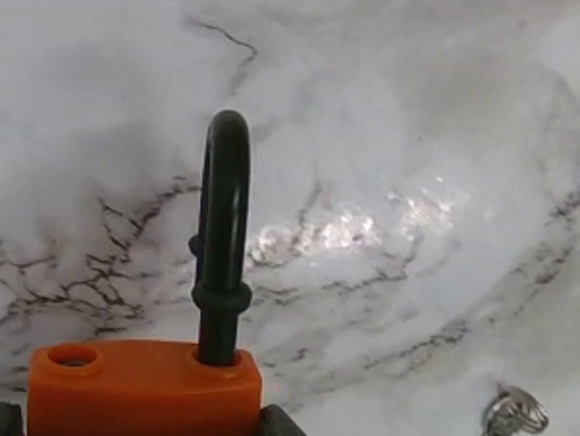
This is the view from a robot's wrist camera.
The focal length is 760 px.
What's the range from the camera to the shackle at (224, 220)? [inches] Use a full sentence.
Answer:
The picture puts the shackle at (224, 220) at a depth of 5.1in.
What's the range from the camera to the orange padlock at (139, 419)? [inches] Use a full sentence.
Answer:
The picture puts the orange padlock at (139, 419) at a depth of 4.9in.
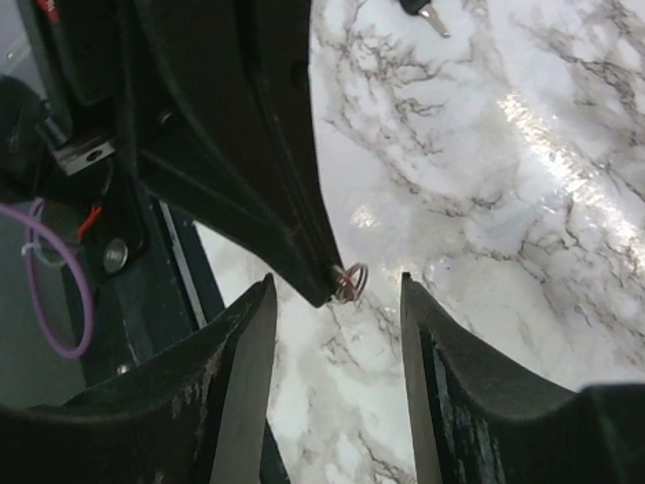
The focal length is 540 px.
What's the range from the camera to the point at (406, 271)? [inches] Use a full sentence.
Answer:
The picture puts the point at (406, 271) at a depth of 13.6in.
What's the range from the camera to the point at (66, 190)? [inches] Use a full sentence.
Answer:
The picture puts the point at (66, 190) at a depth of 19.1in.
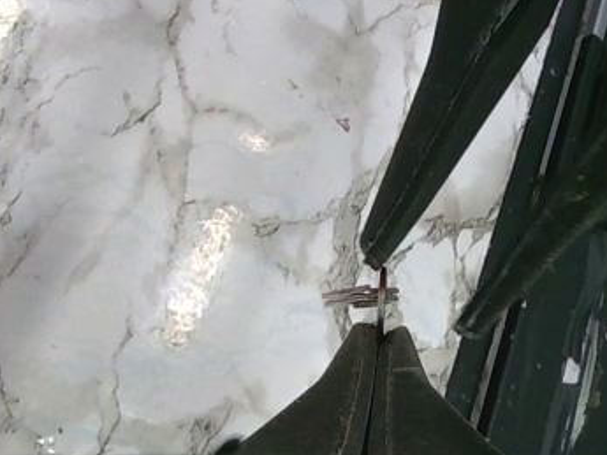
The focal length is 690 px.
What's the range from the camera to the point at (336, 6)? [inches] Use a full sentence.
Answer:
The picture puts the point at (336, 6) at a depth of 13.8in.
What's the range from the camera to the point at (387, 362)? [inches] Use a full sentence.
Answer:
The picture puts the point at (387, 362) at a depth of 4.7in.
